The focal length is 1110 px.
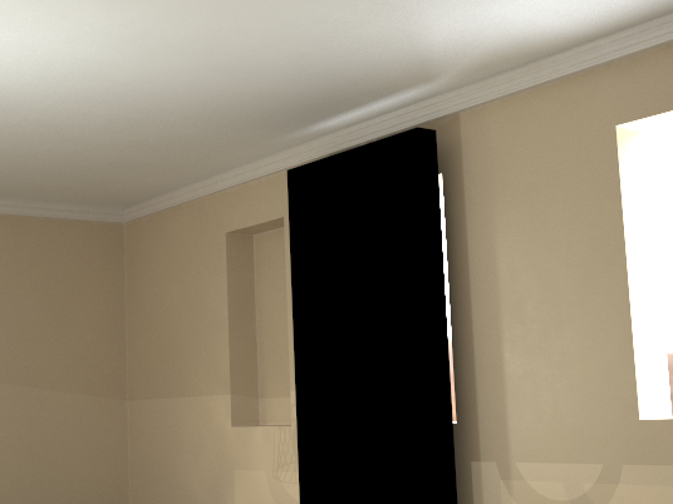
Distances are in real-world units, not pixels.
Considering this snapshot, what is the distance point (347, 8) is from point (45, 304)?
182 inches

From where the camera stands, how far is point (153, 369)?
27.6 ft

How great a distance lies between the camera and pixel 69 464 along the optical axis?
8.35 metres

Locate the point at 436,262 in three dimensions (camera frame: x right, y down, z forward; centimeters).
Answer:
(51, 5, 574)

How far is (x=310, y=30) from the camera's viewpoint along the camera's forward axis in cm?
489

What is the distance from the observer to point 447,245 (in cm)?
595

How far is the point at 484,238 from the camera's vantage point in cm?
574

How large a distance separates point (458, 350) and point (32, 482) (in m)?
3.87

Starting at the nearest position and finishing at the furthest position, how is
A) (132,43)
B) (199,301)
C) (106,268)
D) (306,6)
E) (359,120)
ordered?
(306,6) < (132,43) < (359,120) < (199,301) < (106,268)

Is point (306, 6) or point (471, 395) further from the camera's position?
point (471, 395)

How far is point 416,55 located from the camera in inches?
209

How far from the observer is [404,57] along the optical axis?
5319 mm

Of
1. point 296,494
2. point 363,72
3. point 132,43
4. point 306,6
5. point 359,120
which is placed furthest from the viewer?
point 296,494

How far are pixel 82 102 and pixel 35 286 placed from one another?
2890 millimetres

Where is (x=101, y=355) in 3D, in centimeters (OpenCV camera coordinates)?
(-183, 81, 862)

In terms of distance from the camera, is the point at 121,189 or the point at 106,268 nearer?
the point at 121,189

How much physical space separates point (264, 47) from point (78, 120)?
5.25ft

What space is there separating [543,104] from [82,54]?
2220 millimetres

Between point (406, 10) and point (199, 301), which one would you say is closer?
point (406, 10)

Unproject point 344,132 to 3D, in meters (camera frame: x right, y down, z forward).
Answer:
(0.05, -0.72, 6.63)

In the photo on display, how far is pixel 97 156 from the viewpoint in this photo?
23.2ft

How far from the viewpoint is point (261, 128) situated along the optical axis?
6554 mm

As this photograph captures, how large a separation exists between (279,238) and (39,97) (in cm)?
231
